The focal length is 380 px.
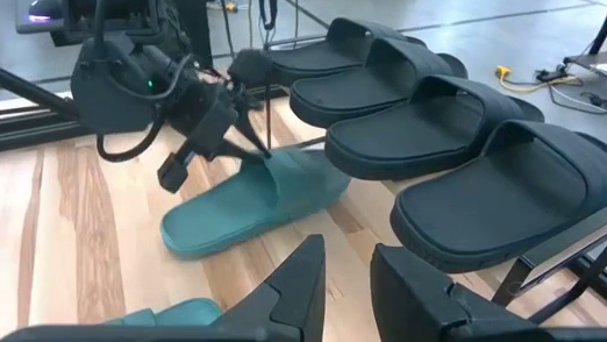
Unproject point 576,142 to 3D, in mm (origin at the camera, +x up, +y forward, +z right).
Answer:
(23, 294, 217)

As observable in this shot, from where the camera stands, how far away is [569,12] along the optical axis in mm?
4013

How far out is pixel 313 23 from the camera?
358.7 cm

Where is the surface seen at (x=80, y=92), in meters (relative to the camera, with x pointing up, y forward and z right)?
(0.062, 0.303, -0.176)

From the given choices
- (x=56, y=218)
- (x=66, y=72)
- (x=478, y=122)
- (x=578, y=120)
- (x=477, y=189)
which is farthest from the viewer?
(x=66, y=72)

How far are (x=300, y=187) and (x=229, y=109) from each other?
0.496 feet

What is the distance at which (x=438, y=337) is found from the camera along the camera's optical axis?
5.9 centimetres

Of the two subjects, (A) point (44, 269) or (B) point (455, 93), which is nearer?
(B) point (455, 93)

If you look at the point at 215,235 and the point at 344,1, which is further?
the point at 344,1

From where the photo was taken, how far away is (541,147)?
13.19 inches

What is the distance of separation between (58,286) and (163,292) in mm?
117

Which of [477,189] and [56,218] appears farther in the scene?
[56,218]

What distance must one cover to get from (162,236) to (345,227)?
23.0 centimetres

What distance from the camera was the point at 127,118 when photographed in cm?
31.9

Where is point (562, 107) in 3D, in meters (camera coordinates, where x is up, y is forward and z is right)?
(0.426, 2.488, 1.737)

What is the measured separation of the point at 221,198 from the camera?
1.608 ft

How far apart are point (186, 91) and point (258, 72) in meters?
0.086

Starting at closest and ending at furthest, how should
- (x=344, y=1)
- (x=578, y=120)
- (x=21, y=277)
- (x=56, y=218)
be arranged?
(x=21, y=277)
(x=56, y=218)
(x=578, y=120)
(x=344, y=1)

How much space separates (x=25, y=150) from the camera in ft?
2.015

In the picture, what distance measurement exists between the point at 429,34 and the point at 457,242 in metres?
3.572

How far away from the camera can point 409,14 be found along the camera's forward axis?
385.9cm

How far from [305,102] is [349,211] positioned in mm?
190

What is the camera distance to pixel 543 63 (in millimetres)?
2966
